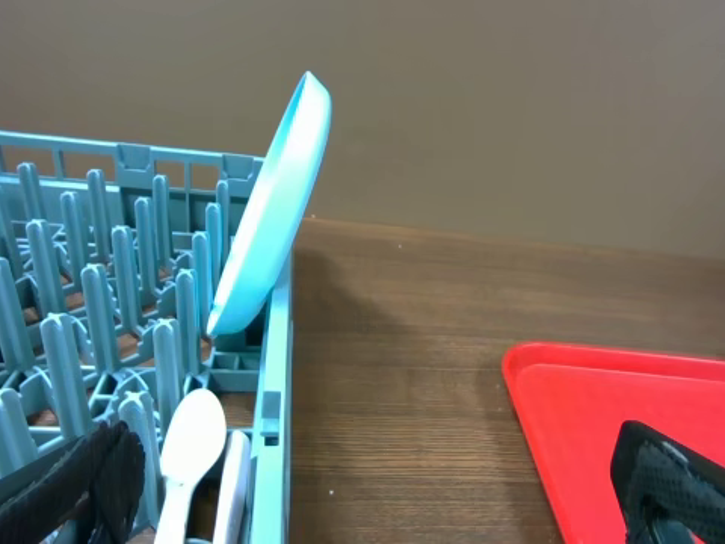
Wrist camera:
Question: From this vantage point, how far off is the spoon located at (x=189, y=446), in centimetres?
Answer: 24.7

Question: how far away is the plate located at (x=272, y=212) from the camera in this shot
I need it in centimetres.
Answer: 26.1

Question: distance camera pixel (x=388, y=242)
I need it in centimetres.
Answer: 58.5

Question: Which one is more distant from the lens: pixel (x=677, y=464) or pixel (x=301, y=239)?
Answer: pixel (x=301, y=239)

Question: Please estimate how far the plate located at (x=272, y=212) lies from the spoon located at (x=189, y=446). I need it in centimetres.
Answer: 12.6

